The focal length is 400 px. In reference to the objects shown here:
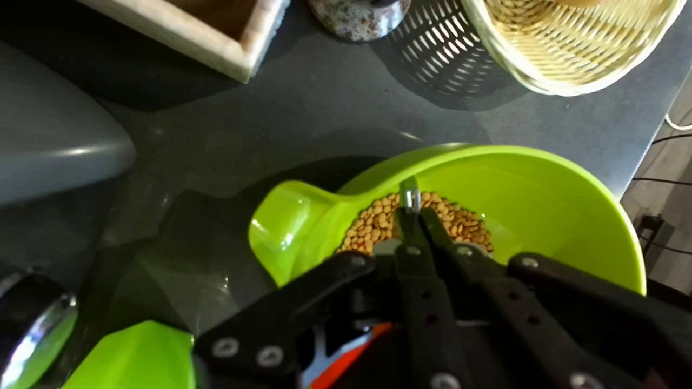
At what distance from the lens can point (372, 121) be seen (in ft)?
0.780

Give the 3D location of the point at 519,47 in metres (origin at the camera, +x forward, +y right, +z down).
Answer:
(0.235, 0.102, -0.087)

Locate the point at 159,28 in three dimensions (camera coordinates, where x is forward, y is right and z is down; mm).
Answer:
(133, -62, -55)

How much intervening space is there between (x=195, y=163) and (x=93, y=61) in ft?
0.225

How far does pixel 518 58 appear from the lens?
0.196 meters

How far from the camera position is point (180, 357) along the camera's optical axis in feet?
0.661

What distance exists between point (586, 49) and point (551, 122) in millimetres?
53

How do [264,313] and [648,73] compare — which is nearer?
[264,313]

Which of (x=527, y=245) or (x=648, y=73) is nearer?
(x=527, y=245)

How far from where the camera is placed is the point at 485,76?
25.1cm

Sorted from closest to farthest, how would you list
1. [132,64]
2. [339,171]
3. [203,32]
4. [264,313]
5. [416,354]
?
[416,354], [264,313], [203,32], [132,64], [339,171]

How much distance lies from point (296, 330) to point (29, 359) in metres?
0.084

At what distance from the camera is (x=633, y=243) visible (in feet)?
0.642

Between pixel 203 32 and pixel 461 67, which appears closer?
pixel 203 32

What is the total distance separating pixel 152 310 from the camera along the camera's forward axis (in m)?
0.227

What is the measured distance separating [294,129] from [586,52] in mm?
175

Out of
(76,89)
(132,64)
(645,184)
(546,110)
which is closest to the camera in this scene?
(76,89)

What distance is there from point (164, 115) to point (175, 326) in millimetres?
121

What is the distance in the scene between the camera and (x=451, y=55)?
24.2 cm

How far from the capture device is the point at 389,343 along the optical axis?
89 mm

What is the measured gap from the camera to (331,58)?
0.736 feet

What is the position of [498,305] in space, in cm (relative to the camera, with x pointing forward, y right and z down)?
(9.4, 3.6, 2.6)

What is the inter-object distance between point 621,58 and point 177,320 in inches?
11.58
